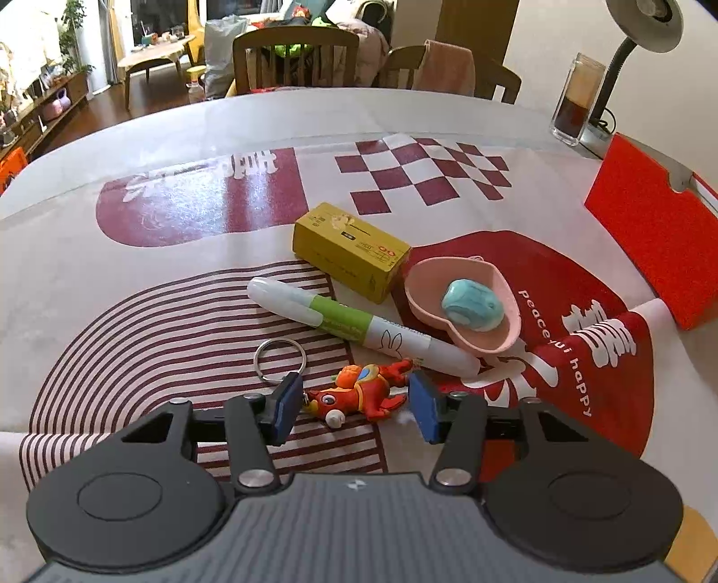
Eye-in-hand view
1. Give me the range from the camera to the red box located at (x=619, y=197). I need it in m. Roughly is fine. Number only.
0.28
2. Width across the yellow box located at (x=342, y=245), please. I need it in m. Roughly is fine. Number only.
0.04
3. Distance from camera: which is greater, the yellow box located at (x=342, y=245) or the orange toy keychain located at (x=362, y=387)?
yellow box
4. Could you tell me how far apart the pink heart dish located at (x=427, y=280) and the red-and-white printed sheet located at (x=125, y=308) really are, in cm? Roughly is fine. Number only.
20
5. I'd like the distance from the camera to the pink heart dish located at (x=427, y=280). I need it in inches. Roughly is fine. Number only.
8
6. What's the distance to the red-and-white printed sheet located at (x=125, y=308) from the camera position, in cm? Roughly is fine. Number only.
19
